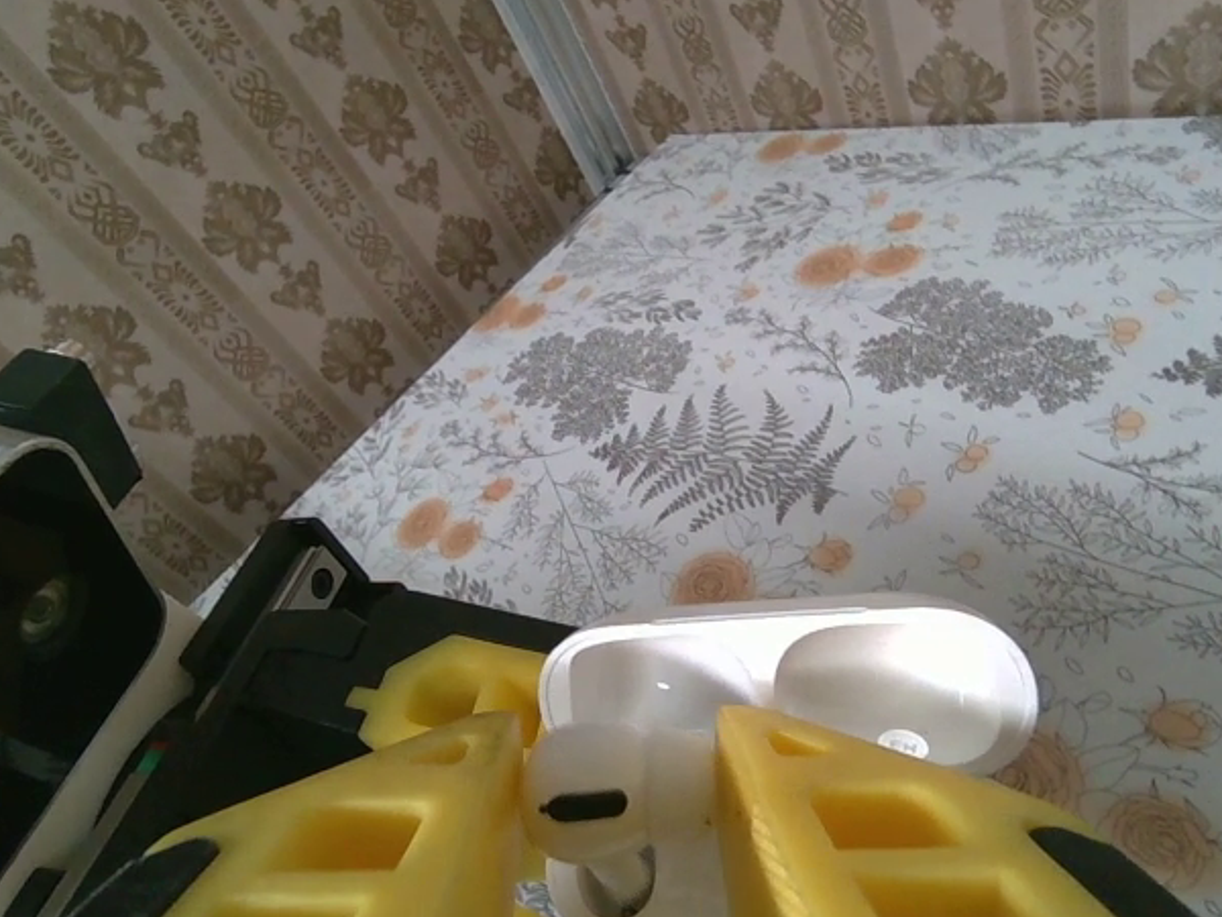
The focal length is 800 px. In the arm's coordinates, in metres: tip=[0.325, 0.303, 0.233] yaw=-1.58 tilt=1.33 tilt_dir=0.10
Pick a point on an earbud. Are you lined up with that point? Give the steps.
Earbud: at (585, 791)
Where the gripper would land if lowered straight down: (621, 746)
Error right in the picture ≈ -0.001 m
Error up in the picture ≈ -0.009 m
Picture right, in the arm's axes = (cos(yaw), sin(yaw)) = (cos(-1.58), sin(-1.58)) = (-0.009, -1.000)
Picture up, in the arm's axes = (-sin(yaw), cos(yaw)) = (1.000, -0.009)
Move = error right × picture right + error up × picture up = -0.001 × (-0.009, -1.000) + (-0.009) × (1.000, -0.009) = (-0.009, 0.001) m
New position = tip + move = (0.325, 0.303) + (-0.009, 0.001) = (0.316, 0.304) m
Length of the move = √((-0.009)² + 0.001²) = 0.009 m
Lined up (within 0.02 m)? 0.009 < 0.02, so yes
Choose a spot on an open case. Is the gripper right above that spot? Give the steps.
Open case: at (809, 679)
Where the gripper would land if lowered straight down: (621, 746)
Error right in the picture ≈ 0.022 m
Error up in the picture ≈ 0.006 m
Picture right, in the arm's axes = (cos(yaw), sin(yaw)) = (cos(-1.58), sin(-1.58)) = (-0.009, -1.000)
Picture up, in the arm's axes = (-sin(yaw), cos(yaw)) = (1.000, -0.009)
Move = error right × picture right + error up × picture up = 0.022 × (-0.009, -1.000) + 0.006 × (1.000, -0.009) = (0.006, -0.022) m
New position = tip + move = (0.325, 0.303) + (0.006, -0.022) = (0.331, 0.281) m
Length of the move = √(0.006² + (-0.022)²) = 0.023 m
Lined up (within 0.02 m)? 0.023 ≥ 0.02, so no
